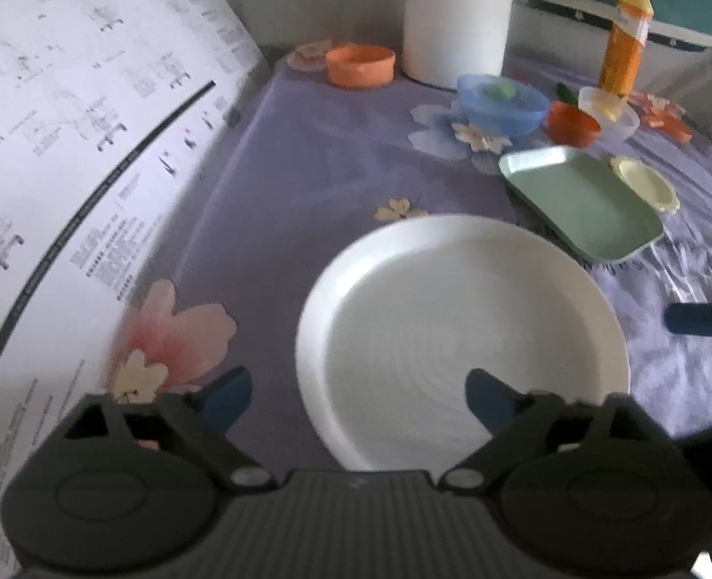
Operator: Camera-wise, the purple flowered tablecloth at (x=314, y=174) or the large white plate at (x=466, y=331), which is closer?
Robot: large white plate
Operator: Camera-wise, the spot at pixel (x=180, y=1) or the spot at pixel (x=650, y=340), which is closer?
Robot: spot at pixel (x=650, y=340)
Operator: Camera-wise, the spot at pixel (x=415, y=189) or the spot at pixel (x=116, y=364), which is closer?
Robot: spot at pixel (x=116, y=364)
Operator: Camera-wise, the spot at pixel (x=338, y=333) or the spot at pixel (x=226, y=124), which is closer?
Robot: spot at pixel (x=338, y=333)
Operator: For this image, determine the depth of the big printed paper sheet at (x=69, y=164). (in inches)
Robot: 8.7
